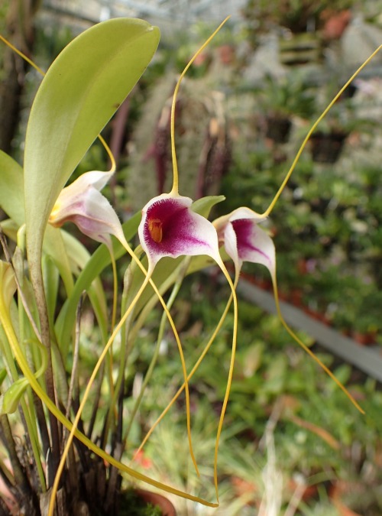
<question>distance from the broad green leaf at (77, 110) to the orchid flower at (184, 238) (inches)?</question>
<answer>1.9 in.</answer>
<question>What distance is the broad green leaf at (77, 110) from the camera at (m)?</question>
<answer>0.205 m.</answer>
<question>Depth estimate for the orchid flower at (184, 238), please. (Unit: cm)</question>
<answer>20.7 cm.</answer>
